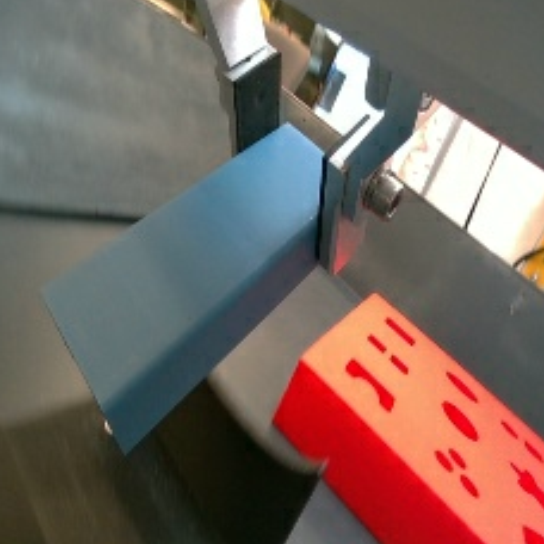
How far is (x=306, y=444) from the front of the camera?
27.2 centimetres

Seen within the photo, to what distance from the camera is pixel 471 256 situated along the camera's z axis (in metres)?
0.518

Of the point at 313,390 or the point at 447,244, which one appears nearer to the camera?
the point at 313,390

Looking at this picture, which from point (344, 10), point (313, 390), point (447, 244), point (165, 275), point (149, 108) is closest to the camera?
point (344, 10)

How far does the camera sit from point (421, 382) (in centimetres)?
34.0

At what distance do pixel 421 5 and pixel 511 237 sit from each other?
593 millimetres

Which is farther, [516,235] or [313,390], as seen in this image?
[516,235]

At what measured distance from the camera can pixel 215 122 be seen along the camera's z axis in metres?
0.517

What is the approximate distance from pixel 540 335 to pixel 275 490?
1.492ft

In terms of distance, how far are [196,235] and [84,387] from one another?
15.7 cm

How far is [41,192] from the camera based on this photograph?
1.056ft

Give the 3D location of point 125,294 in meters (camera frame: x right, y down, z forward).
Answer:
(-0.039, 0.005, 0.099)

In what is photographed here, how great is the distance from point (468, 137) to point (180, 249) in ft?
2.013

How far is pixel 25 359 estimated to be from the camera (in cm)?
21.7

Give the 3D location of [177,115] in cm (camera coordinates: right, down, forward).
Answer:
(-11.6, -14.5, 46.2)

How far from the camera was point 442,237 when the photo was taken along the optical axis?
1.769ft

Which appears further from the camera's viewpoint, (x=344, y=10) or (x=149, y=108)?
(x=149, y=108)

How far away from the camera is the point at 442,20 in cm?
5.9

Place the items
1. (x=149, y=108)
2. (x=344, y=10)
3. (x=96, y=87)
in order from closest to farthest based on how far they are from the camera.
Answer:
(x=344, y=10)
(x=96, y=87)
(x=149, y=108)

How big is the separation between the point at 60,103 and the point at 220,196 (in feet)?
1.003

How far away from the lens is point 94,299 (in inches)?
3.86

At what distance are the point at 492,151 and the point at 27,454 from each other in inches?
25.42

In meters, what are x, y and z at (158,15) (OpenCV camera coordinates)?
(-0.140, -0.238, 0.463)
